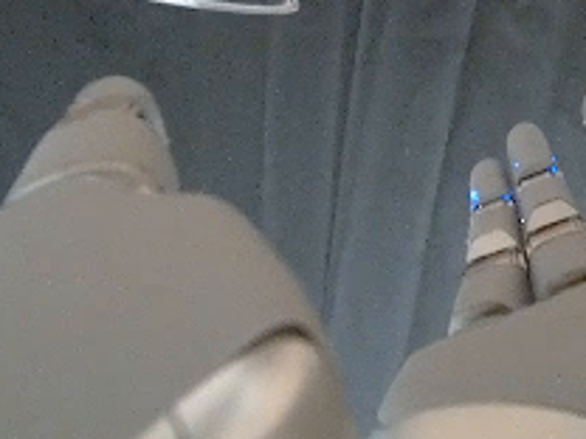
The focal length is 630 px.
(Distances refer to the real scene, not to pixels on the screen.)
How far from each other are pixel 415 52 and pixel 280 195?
0.211 meters

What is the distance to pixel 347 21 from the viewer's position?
59.5 centimetres

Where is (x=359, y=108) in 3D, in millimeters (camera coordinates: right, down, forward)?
(66, -100, 616)

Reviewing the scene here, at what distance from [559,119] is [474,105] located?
0.080 m

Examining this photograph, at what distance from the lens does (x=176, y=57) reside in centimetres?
71.0

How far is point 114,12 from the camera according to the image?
734 millimetres

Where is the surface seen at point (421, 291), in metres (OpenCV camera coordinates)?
(0.133, 0.068, 0.643)

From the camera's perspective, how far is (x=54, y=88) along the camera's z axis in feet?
2.662

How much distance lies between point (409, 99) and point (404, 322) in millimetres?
217

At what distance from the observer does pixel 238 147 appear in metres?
0.704

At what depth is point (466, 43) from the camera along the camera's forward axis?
1.780ft

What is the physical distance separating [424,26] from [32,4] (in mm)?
469

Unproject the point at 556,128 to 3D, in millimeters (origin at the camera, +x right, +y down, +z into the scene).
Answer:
(235, -73, 523)

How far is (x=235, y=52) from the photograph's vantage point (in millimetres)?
670

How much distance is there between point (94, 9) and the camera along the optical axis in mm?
748

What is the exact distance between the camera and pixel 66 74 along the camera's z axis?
79.6 centimetres
